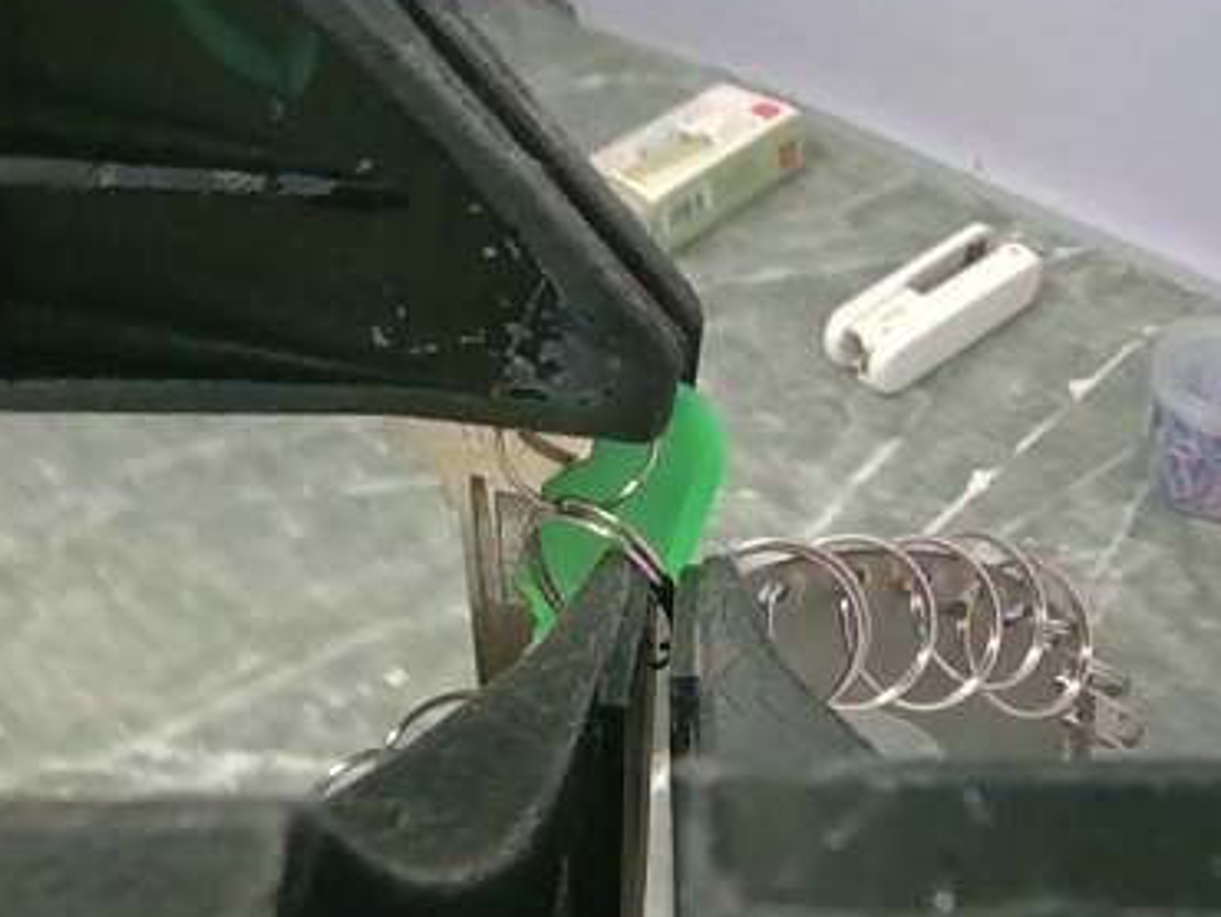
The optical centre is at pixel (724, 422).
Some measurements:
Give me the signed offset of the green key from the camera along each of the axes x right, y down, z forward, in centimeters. [-0.4, 0.6, 14.7]
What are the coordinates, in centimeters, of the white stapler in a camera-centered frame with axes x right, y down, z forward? [8.9, -4.7, 55.5]
